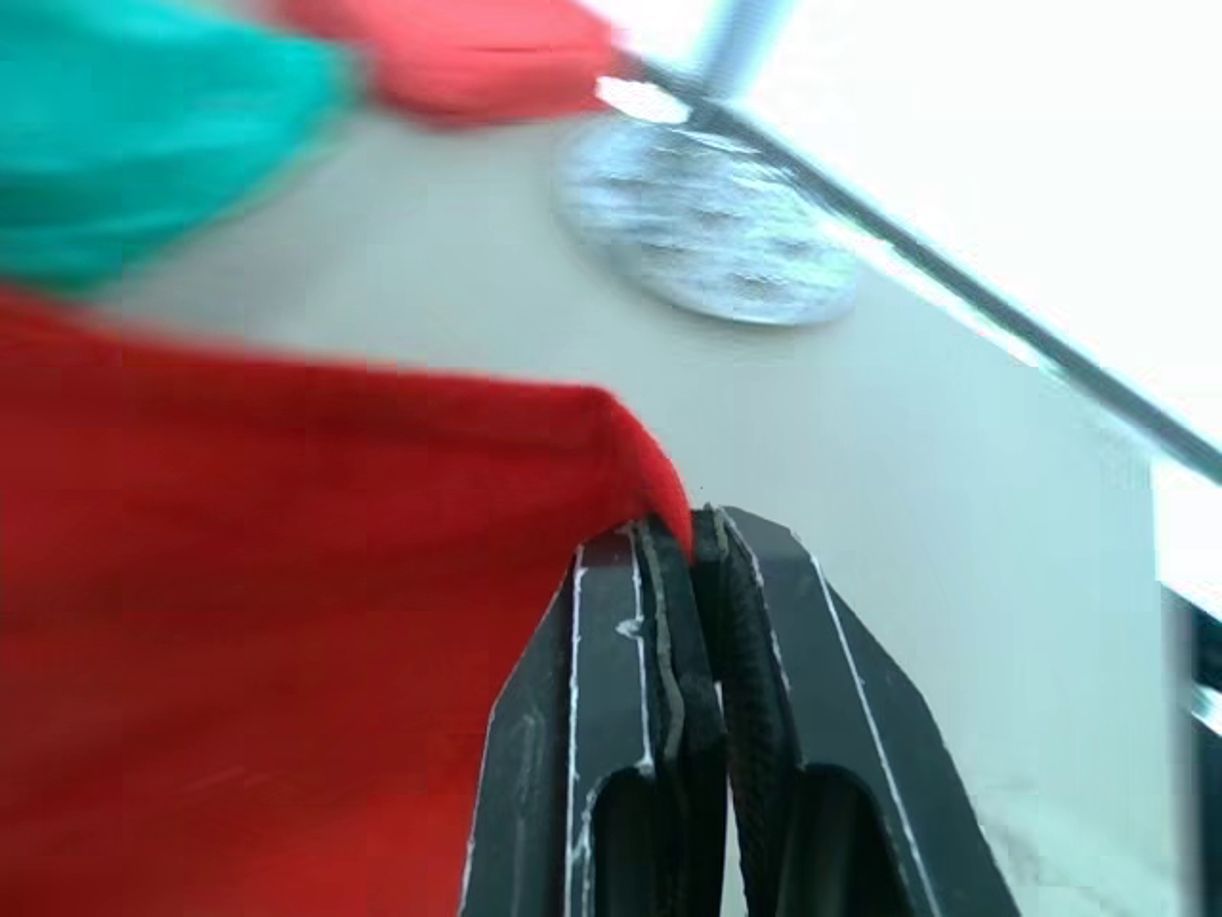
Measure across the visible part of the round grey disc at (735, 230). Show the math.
Real span ≈ 21.8 cm
Edge pixels: (559, 186), (854, 260)
Apparent span = √((854 - 559)² + (260 - 186)²) = 304 px
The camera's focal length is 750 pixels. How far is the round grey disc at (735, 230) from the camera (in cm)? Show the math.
Distance from the camera = focal length · real span / apparent span = 750 · 21.8 / 304 = 53.8 cm
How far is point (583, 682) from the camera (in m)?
0.063
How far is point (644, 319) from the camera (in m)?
0.439
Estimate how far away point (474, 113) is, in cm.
49.6
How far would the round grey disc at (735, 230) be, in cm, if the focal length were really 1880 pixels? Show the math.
Distance from the camera = focal length · real span / apparent span = 1880 · 21.8 / 304 = 134.8 cm
